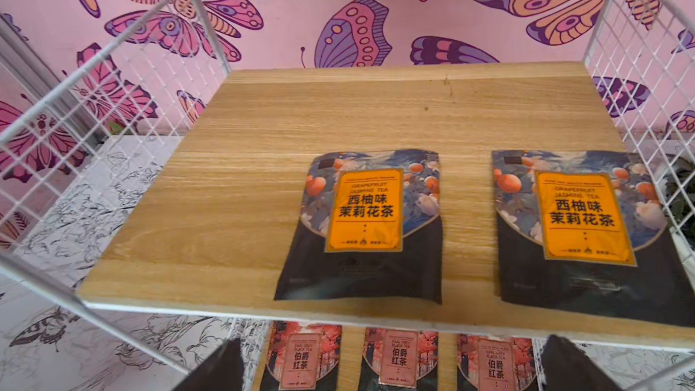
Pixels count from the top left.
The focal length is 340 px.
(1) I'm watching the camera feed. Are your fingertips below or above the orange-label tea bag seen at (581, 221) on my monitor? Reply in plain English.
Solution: In the image, the fingertips are below the orange-label tea bag seen at (581, 221).
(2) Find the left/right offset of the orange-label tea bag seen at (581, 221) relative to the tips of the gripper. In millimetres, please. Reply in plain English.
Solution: Approximately 93 mm to the right.
